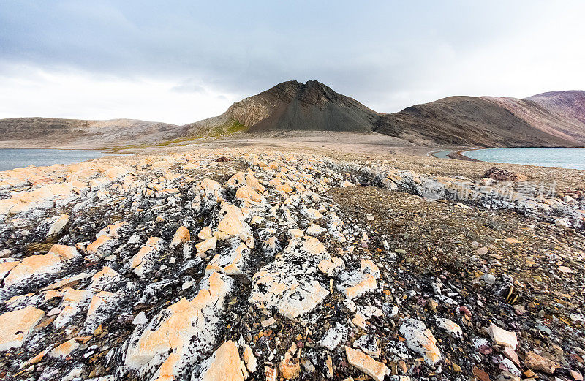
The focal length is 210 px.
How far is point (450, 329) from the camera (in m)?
2.64
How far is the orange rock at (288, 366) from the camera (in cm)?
221.7
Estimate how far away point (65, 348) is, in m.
2.32
